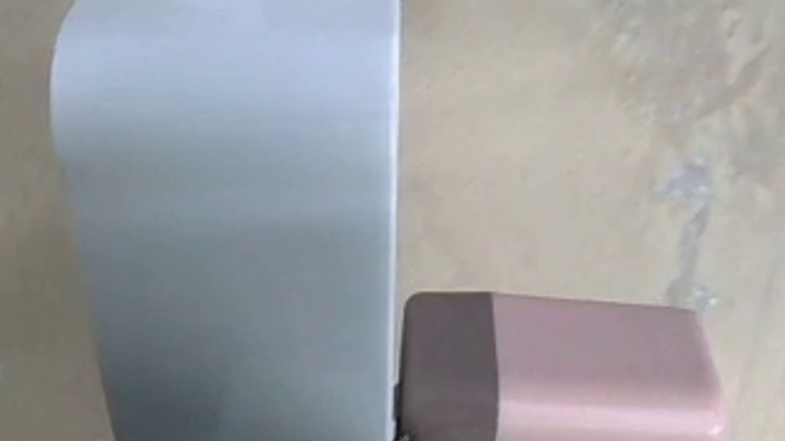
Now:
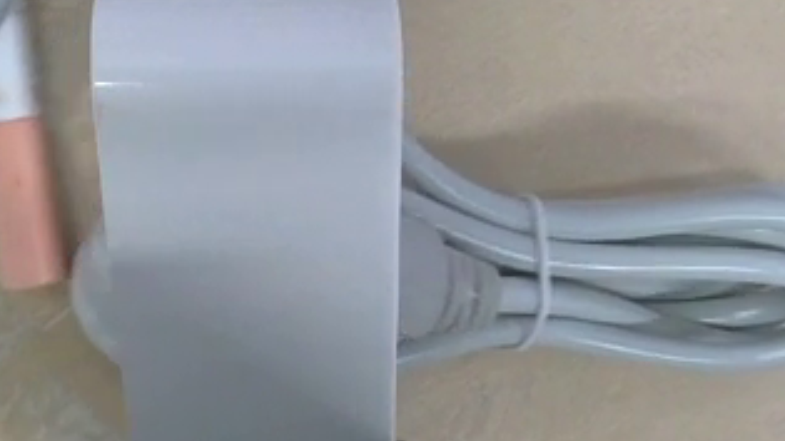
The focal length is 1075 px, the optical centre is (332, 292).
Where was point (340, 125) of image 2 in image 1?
moved
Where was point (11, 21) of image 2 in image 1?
out of view
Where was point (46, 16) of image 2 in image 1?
out of view
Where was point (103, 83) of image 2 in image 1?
moved
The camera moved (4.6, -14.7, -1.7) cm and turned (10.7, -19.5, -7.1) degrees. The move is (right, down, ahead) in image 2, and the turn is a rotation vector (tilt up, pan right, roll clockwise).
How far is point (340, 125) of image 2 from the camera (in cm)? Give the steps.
Match in image 1: it moved, so can't triangulate
Depth ≈ 9.7 cm
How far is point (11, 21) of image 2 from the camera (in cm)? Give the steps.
Match in image 1: out of view, so can't triangulate
Depth ≈ 19.5 cm
